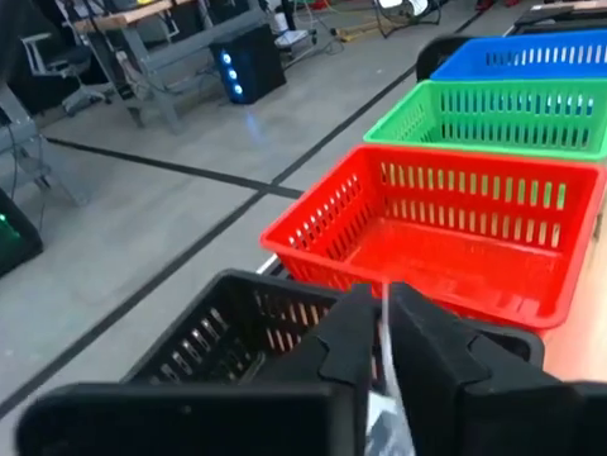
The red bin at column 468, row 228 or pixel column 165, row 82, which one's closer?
red bin at column 468, row 228
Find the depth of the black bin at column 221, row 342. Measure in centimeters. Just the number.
21.3
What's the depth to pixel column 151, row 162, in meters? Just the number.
3.036
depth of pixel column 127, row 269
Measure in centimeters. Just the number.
200.9
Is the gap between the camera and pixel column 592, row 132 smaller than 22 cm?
nope
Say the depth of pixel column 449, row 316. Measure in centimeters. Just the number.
8.1
